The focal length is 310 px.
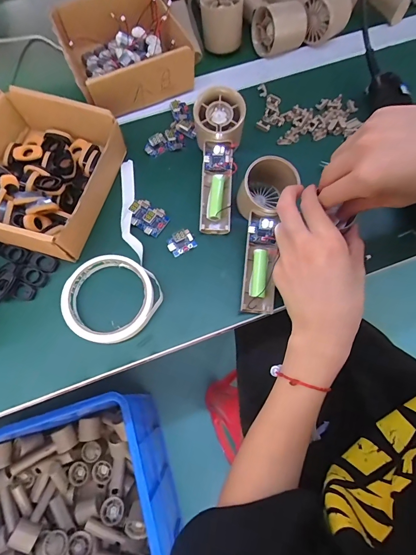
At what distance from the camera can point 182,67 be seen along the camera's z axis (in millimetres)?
389

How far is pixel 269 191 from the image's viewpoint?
0.367 m

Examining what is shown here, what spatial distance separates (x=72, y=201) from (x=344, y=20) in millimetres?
456

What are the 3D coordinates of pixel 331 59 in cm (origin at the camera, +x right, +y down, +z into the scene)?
(17.7, -31.0, 44.2)

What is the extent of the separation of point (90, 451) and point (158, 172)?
817mm

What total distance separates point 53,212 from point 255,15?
39.0 centimetres

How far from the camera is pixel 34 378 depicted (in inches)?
12.24

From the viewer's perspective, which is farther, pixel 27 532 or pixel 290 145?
pixel 27 532

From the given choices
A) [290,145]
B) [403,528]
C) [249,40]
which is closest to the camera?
[403,528]

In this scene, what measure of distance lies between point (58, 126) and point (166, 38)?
207 millimetres

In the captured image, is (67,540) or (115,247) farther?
(67,540)

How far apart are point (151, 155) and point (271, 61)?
0.745 ft

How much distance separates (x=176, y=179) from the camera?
1.265 feet

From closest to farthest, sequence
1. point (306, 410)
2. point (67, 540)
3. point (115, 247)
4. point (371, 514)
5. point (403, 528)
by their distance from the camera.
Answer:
point (403, 528) < point (371, 514) < point (306, 410) < point (115, 247) < point (67, 540)

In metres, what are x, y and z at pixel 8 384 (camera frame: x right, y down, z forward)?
(-0.200, 0.107, 0.310)

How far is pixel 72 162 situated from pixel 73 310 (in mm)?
180

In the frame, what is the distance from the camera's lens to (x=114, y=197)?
37.2 cm

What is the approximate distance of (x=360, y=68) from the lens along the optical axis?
465mm

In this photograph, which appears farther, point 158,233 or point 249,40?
point 249,40

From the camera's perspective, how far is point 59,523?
78.1 cm

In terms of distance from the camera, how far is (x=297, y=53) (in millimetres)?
441

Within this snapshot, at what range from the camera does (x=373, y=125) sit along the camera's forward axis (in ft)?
0.763

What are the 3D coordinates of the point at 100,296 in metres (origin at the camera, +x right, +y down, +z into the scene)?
(-0.122, 0.021, 0.352)
